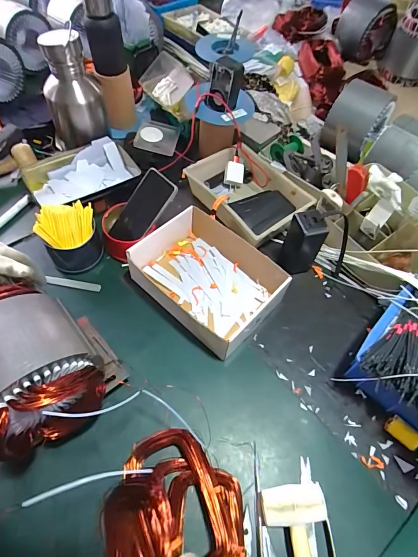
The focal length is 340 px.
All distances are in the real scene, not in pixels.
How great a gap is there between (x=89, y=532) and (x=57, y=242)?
1.477ft

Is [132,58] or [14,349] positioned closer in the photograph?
[14,349]

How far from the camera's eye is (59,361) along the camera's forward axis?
37.2cm

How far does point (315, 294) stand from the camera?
2.192 ft

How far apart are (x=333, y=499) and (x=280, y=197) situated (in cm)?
56.0

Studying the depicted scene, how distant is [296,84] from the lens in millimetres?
1070

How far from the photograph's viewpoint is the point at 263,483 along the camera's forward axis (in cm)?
48.0

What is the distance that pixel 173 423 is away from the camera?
1.685ft

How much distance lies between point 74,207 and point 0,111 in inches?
19.20

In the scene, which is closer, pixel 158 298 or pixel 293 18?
pixel 158 298

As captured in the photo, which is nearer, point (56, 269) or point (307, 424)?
point (307, 424)

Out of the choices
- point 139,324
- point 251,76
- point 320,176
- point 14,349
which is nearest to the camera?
point 14,349

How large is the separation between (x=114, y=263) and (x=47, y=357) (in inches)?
12.86

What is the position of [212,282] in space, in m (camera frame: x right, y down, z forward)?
(0.006, 0.007, 0.650)

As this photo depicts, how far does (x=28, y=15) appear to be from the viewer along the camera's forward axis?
901 millimetres

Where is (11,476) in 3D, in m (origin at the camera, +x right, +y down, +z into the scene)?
(-0.271, 0.271, 0.464)

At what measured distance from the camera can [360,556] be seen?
0.443 meters

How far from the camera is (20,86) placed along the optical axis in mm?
909

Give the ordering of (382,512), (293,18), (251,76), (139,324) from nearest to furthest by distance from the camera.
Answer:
1. (382,512)
2. (139,324)
3. (251,76)
4. (293,18)

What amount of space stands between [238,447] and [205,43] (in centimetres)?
96.1

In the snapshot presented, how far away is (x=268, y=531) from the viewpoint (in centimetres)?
45.5

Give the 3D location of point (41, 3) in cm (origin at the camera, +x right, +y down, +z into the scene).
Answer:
(-53.9, -88.5, 109.0)

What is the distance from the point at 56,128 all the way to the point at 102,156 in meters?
0.132
